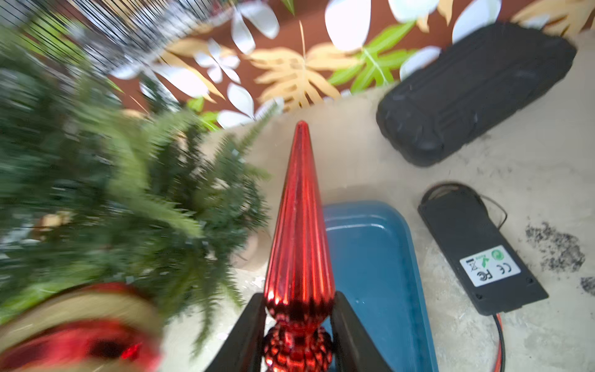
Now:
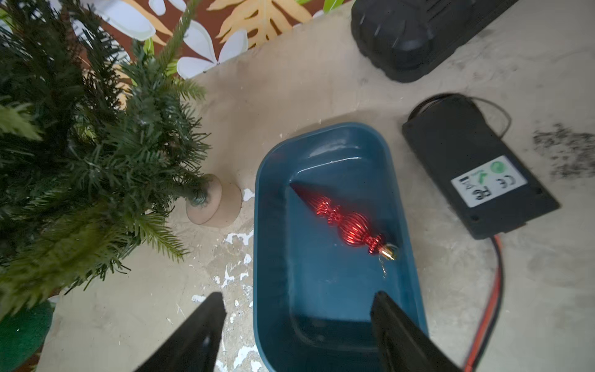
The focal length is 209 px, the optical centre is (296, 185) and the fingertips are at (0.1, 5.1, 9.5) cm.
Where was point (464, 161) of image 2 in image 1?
[470, 246]
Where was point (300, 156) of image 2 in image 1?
[328, 218]
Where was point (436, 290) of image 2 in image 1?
[446, 355]
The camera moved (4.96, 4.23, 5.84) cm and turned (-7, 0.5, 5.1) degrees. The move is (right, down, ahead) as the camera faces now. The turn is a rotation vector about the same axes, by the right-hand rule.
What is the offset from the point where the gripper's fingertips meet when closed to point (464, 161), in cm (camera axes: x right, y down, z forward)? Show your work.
Match in image 1: (470, 246)
Lens distortion: small, but non-square pixels can throw off triangulation
Depth ≈ 21.8 cm
Right of the camera ≈ 17.6 cm
Down from the camera ≈ -2.3 cm
Offset = (right, down, depth) - fingertips = (17.6, -2.3, 21.8) - (0.1, 5.1, 9.5) = (17.5, -7.4, 12.3) cm
Between the fingers? no
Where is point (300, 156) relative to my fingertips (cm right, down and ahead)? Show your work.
Match in image 1: (328, 218)
Lens distortion: small, but non-square pixels can throw off triangulation
Depth ≈ 30.0 cm
Right of the camera ≈ 0.5 cm
Down from the camera ≈ -3.9 cm
Offset = (right, down, depth) - fingertips = (0.5, -3.9, 30.0) - (0.1, 5.1, 9.5) = (0.4, -9.0, 20.5) cm
Between the fingers? no
